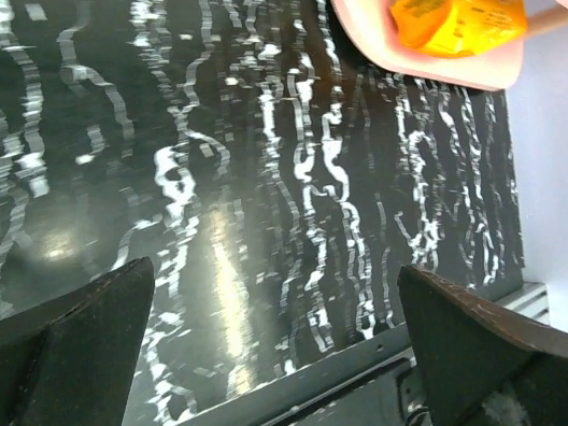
Q: Which one is deeper in the image, point (x=474, y=393) or point (x=103, y=33)?
A: Point (x=103, y=33) is farther.
Q: Say which is more distant from the camera: point (x=171, y=190) or point (x=401, y=226).
A: Point (x=401, y=226), by depth.
Q: How far off is point (x=58, y=132) from whoever took this picture? Report lengths in centimetres.
A: Around 26.7 cm.
Q: Is point (x=185, y=363) at less than 20 cm from the camera?
A: No.
